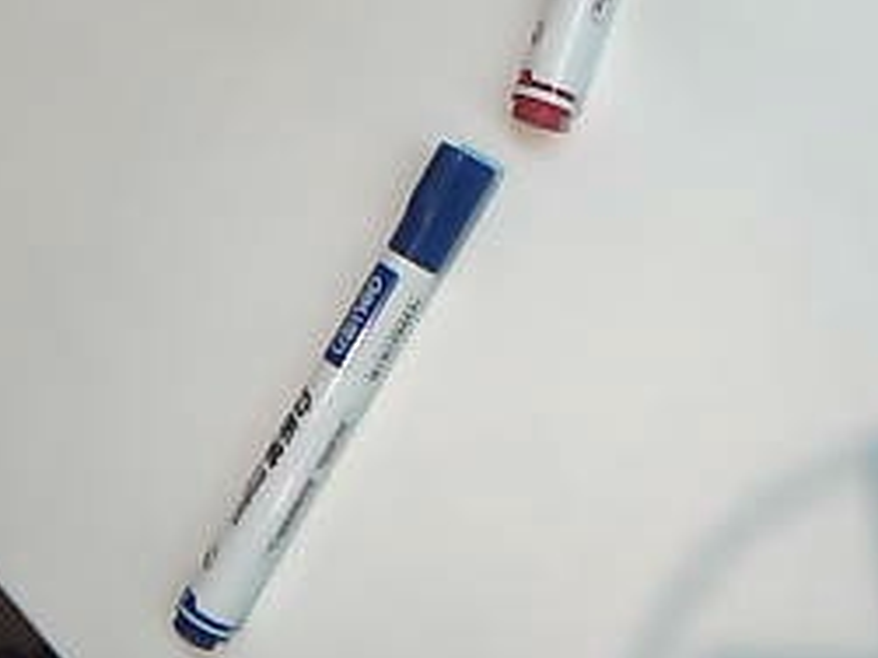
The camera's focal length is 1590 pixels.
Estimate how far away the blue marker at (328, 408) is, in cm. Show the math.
Actual size ~ 14.3 cm
Edge pixels: (196, 641), (473, 154)
Apparent size = sqrt((473 - 196)**2 + (641 - 154)**2) = 560 px
Depth = focal length * actual size / apparent size = 1590 * 14.3 / 560 = 40.6 cm
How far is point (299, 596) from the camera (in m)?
0.412
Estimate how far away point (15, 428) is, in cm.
44.8
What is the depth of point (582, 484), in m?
0.391
